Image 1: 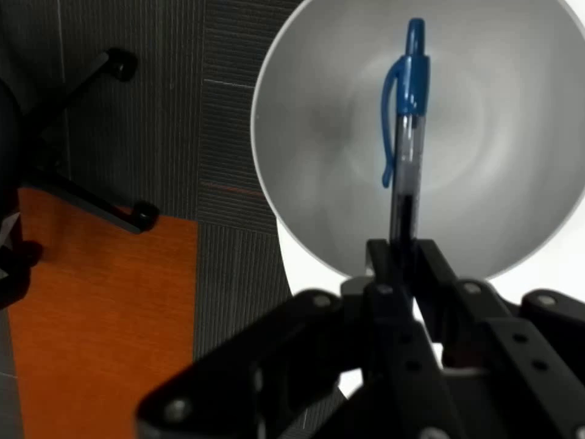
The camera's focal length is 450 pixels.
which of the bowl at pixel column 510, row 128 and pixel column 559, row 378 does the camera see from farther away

The bowl at pixel column 510, row 128.

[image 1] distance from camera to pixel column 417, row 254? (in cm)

Approx. 15.8 centimetres.

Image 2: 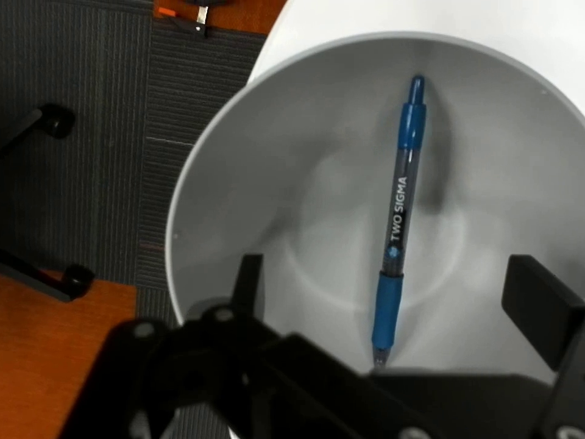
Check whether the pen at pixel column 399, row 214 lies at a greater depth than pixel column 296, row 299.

No.

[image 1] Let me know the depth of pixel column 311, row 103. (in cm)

Approx. 25.9 centimetres.

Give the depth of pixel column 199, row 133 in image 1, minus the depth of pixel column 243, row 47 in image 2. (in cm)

17.5 centimetres.

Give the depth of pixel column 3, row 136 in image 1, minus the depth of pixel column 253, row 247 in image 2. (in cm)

49.3 centimetres.

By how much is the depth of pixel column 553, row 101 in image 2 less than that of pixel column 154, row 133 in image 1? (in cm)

94.2 centimetres.

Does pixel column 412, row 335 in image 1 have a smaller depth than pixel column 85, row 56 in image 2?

Yes.

